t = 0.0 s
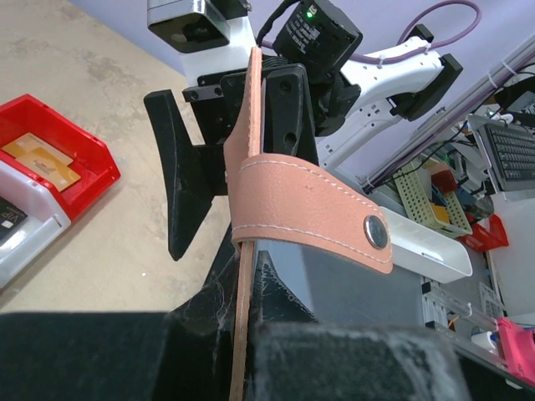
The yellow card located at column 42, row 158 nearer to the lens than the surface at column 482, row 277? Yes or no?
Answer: Yes
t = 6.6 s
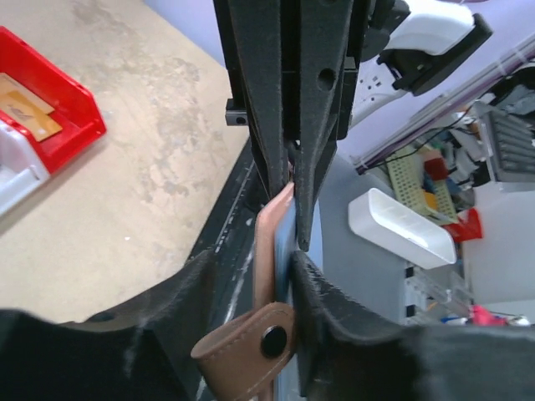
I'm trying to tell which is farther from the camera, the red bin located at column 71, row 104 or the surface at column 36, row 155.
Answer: The red bin located at column 71, row 104
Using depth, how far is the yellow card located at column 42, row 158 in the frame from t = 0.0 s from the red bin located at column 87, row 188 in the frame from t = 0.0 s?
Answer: 11.3 centimetres
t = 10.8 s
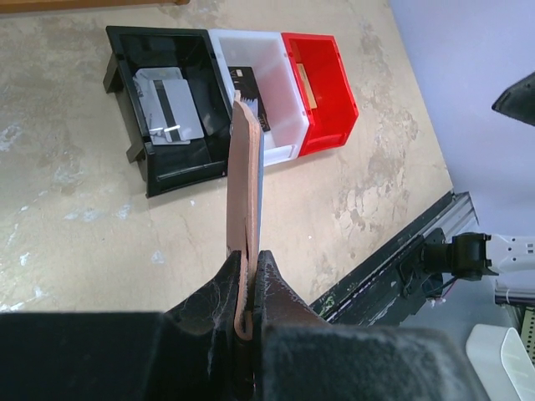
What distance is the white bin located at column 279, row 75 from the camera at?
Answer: 48.4 centimetres
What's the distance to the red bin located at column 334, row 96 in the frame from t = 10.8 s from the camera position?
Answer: 56.8 centimetres
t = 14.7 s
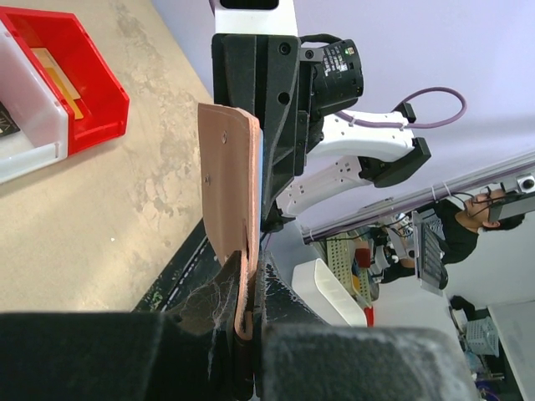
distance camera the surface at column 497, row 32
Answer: 70.2 centimetres
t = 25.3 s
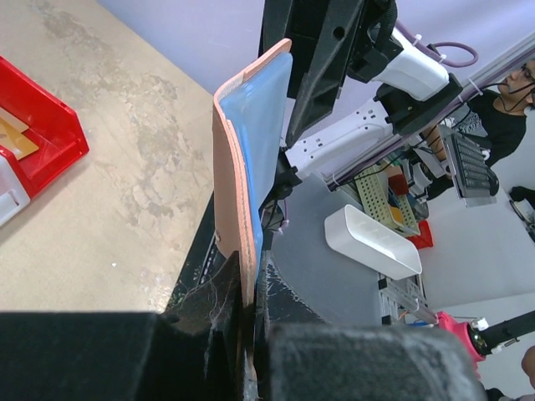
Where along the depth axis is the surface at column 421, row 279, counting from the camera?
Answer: 309.0 centimetres
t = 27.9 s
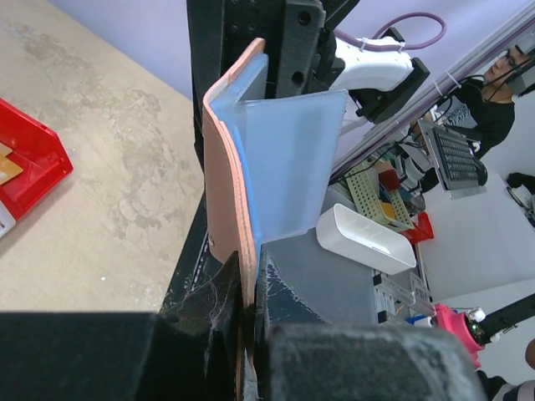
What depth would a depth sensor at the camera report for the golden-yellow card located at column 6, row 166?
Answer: 46.8 centimetres
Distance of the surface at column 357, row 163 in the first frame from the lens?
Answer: 97.7 centimetres
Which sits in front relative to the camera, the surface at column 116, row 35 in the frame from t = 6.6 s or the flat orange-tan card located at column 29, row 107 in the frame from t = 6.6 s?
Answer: The flat orange-tan card located at column 29, row 107 in the frame from t = 6.6 s
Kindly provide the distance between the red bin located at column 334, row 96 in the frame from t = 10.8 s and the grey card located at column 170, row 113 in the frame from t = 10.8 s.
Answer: 28.8 centimetres
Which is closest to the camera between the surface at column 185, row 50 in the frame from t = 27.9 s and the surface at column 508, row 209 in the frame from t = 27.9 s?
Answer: The surface at column 185, row 50 in the frame from t = 27.9 s
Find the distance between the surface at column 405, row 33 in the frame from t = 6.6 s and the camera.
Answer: 34.2 centimetres
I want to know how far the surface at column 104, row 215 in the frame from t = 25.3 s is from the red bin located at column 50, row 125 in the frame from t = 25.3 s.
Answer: 15.1 centimetres
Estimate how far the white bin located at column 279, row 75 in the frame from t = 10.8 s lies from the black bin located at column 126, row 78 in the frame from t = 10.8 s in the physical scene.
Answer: 23.0 centimetres
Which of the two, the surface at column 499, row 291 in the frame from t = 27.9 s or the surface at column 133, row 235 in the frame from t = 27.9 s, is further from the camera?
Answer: The surface at column 499, row 291 in the frame from t = 27.9 s
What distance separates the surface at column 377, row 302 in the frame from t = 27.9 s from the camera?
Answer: 88.7 centimetres
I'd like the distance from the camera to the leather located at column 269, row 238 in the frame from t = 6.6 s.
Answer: 12.9 centimetres
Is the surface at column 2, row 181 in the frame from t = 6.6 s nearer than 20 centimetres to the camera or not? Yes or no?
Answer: No
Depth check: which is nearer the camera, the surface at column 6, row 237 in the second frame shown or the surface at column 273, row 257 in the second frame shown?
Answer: The surface at column 273, row 257 in the second frame shown
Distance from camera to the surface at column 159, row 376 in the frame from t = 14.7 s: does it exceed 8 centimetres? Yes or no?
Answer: No
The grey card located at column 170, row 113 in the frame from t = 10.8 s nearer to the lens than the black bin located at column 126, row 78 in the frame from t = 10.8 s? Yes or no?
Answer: No
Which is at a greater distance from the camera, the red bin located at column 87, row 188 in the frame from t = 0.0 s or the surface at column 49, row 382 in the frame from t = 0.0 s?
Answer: The red bin located at column 87, row 188 in the frame from t = 0.0 s
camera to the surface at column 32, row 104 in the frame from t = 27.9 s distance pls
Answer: 55.5 centimetres
